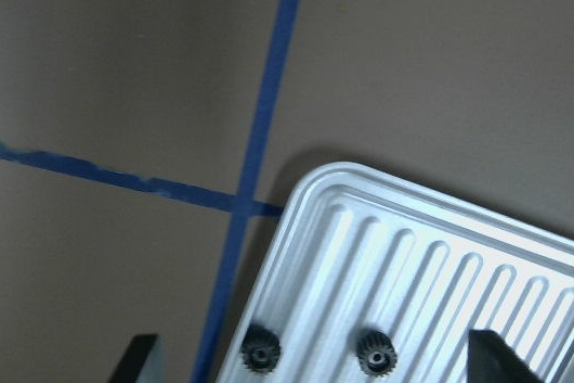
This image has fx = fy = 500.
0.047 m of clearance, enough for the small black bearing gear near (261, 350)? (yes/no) yes
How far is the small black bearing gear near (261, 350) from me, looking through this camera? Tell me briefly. Looks like 0.282 m.
